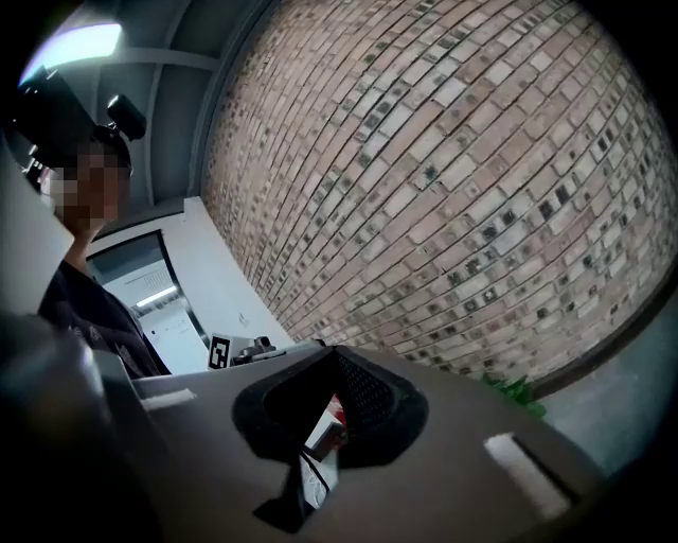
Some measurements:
Input: Depth ordering question: the spot at (305, 234) in front of the spot at (246, 370) relative to the camera?
Output: no
Input: I'm trying to figure out if the spot at (473, 265) or the spot at (313, 300) is closer to the camera. Which?
Output: the spot at (473, 265)
Input: In this picture, how far from the camera is the spot at (369, 138)? I need it in cm.
Output: 43.4cm
Input: is the spot at (398, 162) closer than 19cm to the camera
Output: no
Input: What's the camera depth reading for the spot at (470, 235)? I need it in cm.
Output: 38.7cm
Input: What is the direct line distance between the spot at (313, 300) and the spot at (305, 234)? I need it in cm.
Output: 36.7cm
Input: How far does the spot at (398, 162) sit from the spot at (369, 138)? I need it in cm.
Output: 13.2cm
Input: Any idea how far the spot at (470, 235) is from the spot at (246, 370)? I need it in cm.
Output: 56.3cm
